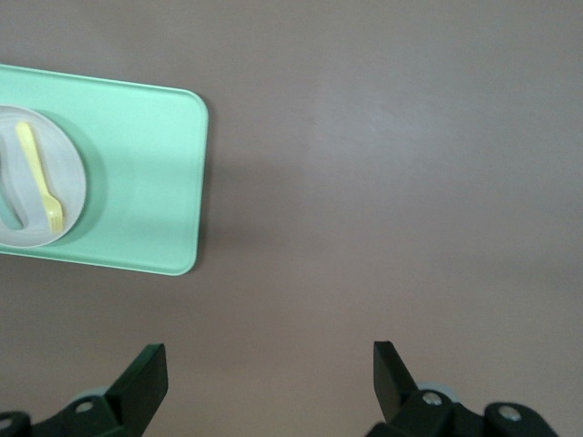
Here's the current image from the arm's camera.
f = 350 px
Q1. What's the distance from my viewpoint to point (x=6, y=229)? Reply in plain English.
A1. The depth of point (x=6, y=229) is 51.0 centimetres.

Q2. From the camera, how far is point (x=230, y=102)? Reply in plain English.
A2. Point (x=230, y=102) is at a depth of 48.0 centimetres.

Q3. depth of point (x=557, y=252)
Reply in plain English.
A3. The camera sees point (x=557, y=252) at a depth of 51.6 centimetres.

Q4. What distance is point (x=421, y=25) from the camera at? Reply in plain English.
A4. From where the picture was taken, point (x=421, y=25) is about 45.6 centimetres away.

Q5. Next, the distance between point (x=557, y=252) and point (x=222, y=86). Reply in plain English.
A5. The vector from point (x=557, y=252) to point (x=222, y=86) has a length of 53.8 centimetres.

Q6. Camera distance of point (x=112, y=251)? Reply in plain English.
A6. The depth of point (x=112, y=251) is 52.1 centimetres.

